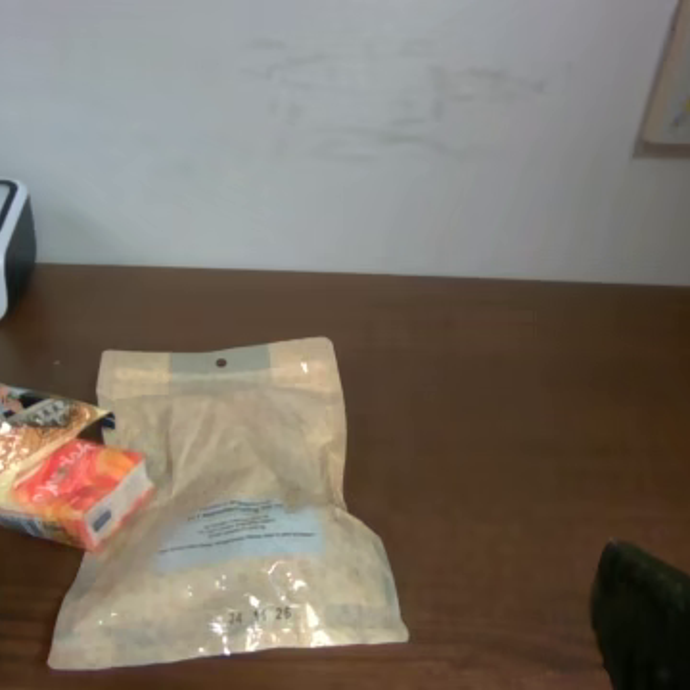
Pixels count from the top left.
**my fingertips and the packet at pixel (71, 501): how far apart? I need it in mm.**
Something like 228 mm.

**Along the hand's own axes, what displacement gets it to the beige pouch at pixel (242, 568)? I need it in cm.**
The hand-frame displacement from the fingertips to the beige pouch at pixel (242, 568) is 2.1 cm to the left, 12.6 cm down and 12.9 cm forward.

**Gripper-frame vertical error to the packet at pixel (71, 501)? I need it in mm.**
The gripper's vertical error to the packet at pixel (71, 501), expressed in its own frame, is 119 mm down.

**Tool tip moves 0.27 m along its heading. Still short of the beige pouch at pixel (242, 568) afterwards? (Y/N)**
N

